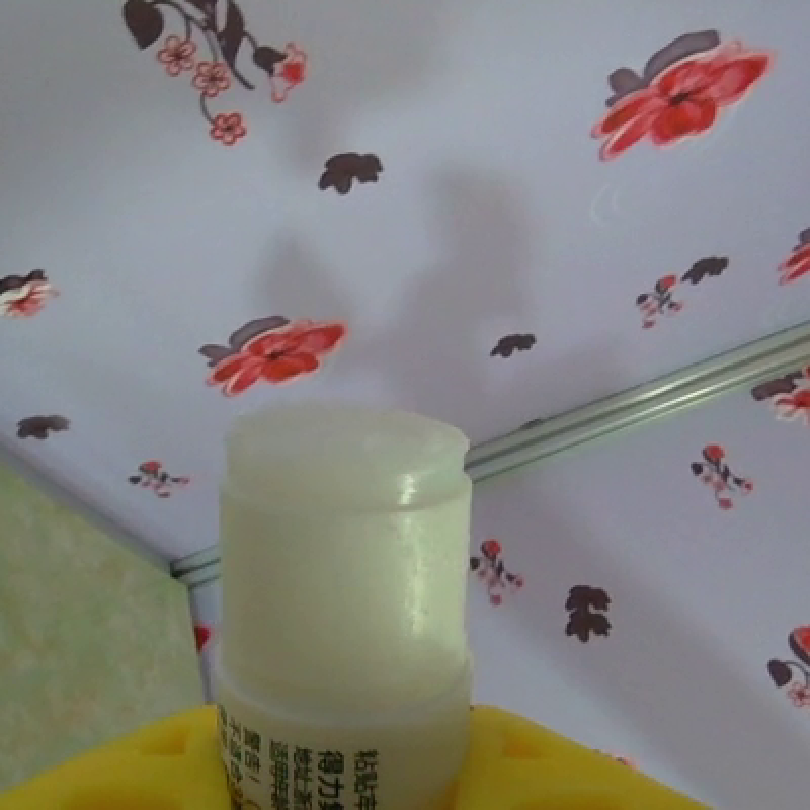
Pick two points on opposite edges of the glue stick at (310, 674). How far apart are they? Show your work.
Actual size: about 2.4 cm
Opposite edges: (215, 674), (470, 674)
Apparent size = 470 - 215 = 255 px
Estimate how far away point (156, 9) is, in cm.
39.8
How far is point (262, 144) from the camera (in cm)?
48.0
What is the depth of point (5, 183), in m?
0.46
